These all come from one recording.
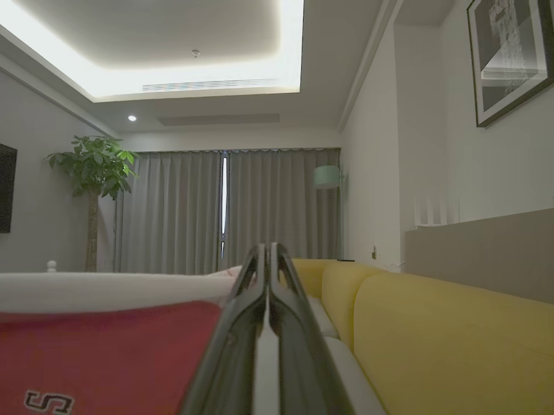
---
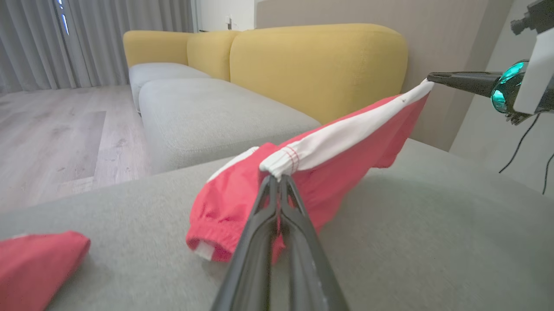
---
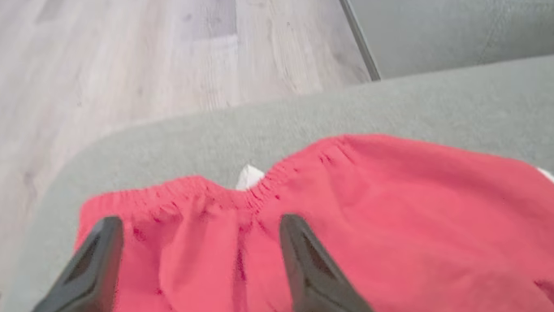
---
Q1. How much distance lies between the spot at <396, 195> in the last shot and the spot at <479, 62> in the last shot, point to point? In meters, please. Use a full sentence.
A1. The spot at <479, 62> in the last shot lies at a distance from the spot at <396, 195> in the last shot of about 0.39m.

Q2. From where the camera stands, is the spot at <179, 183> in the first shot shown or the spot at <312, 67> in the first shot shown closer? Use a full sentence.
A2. Between the spot at <179, 183> in the first shot shown and the spot at <312, 67> in the first shot shown, the one more in the foreground is the spot at <312, 67> in the first shot shown.

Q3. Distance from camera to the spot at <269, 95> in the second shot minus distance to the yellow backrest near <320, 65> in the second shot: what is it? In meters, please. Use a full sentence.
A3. The depth of the spot at <269, 95> in the second shot minus the depth of the yellow backrest near <320, 65> in the second shot comes out to 0.33m.

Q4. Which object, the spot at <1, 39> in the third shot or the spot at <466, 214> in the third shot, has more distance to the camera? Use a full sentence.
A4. Of the two, the spot at <1, 39> in the third shot and the spot at <466, 214> in the third shot, the farther is the spot at <1, 39> in the third shot.

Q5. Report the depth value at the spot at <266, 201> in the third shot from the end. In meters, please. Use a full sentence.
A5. The scene depth at the spot at <266, 201> in the third shot from the end is 3.57m.

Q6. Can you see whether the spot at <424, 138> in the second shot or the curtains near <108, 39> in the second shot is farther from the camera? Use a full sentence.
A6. Depth comparison of the spot at <424, 138> in the second shot and the curtains near <108, 39> in the second shot: the farther is the curtains near <108, 39> in the second shot.

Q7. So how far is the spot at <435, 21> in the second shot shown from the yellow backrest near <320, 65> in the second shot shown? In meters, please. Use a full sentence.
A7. Measured in 3D, the distance from the spot at <435, 21> in the second shot shown to the yellow backrest near <320, 65> in the second shot shown is 0.43m.

